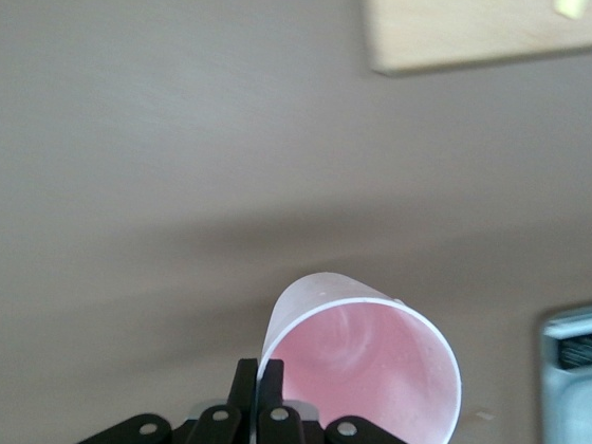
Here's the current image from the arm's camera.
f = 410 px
1. Compute the norm of the vector from the point at (269, 88) to the point at (335, 410). (Unit: inches) Round it.
8 inches
2. Compute the norm of the vector from the point at (279, 396) to the point at (378, 254). (Unit: inches) Round it.
8 inches
3. Compute the norm of the vector from the point at (90, 12) to the point at (251, 115). (Unit: inches) Round it.
5 inches
4. how much further is the point at (251, 115) than the point at (335, 410) from the cam
(Unit: inches) Round it.
4 inches
5. Please tell me the depth of the point at (378, 254) as seen from the camera. (Unit: inches) Round it.
12 inches
